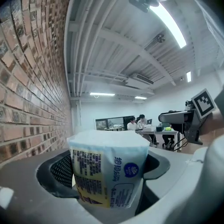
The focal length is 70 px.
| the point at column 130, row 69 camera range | 2.1 m. |
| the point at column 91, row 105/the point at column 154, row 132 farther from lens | The point at column 91, row 105. |
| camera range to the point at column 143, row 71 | 2.3 m. |
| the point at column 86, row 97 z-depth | 3.3 m. |
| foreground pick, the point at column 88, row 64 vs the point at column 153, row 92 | The point at column 88, row 64. |
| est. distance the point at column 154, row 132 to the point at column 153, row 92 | 3.6 m. |
